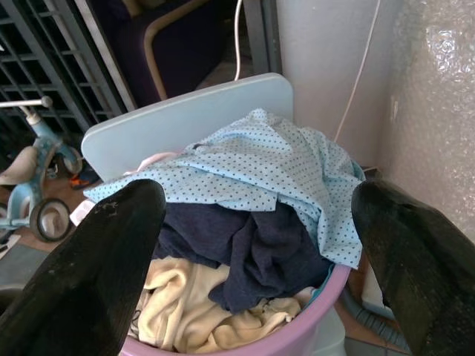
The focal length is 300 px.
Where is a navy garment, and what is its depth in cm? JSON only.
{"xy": [252, 249], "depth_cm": 27.5}
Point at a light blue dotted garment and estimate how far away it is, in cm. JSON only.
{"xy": [260, 167], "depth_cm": 29.6}
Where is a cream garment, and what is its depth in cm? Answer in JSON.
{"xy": [185, 311], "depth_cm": 28.8}
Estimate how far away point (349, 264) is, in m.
0.292
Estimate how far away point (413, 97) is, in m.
0.377
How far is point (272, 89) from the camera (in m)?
0.529
